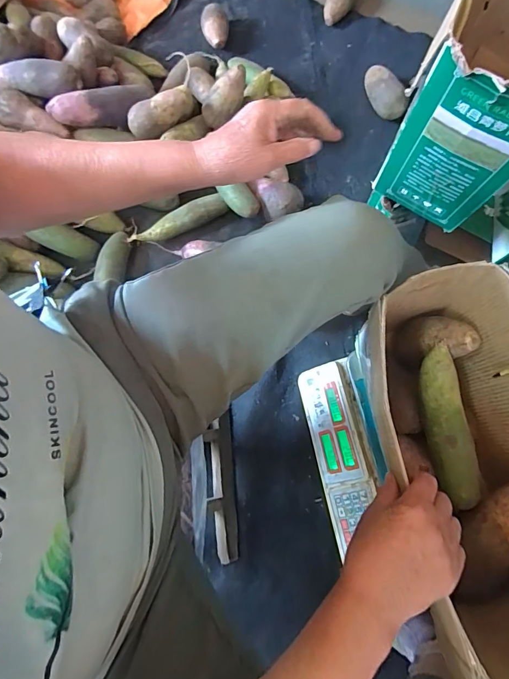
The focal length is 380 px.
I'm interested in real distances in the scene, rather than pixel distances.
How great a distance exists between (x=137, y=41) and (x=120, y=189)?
3.034 feet

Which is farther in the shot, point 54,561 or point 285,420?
point 285,420

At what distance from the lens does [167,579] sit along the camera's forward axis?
1.346ft

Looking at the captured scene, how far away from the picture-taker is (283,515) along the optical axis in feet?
2.334

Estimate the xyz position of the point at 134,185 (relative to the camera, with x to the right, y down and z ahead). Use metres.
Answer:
(-0.105, -0.143, 0.345)

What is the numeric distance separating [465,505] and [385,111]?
0.812 meters

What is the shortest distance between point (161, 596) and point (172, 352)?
20.8 centimetres

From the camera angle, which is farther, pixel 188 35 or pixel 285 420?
pixel 188 35

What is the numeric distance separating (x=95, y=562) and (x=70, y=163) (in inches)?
11.66

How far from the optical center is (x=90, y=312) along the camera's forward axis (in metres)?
0.409

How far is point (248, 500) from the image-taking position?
0.721 metres

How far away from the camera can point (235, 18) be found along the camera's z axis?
0.966 m

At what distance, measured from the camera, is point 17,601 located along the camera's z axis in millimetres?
241

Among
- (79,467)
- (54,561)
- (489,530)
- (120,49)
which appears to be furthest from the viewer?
(120,49)

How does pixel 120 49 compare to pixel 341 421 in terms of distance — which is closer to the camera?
pixel 341 421

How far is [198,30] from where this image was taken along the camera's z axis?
37.77 inches

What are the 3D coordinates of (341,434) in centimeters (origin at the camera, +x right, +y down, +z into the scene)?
(15.7, 15.0, 68.2)

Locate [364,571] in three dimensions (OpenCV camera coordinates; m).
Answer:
(0.091, 0.175, 0.331)

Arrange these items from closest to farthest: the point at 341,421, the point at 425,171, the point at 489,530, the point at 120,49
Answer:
the point at 425,171 < the point at 489,530 < the point at 341,421 < the point at 120,49

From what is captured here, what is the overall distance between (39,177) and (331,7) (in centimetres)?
99.7

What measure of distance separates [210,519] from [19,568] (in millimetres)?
501

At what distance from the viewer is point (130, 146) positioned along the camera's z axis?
328 millimetres

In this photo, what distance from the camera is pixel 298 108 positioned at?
31.4cm
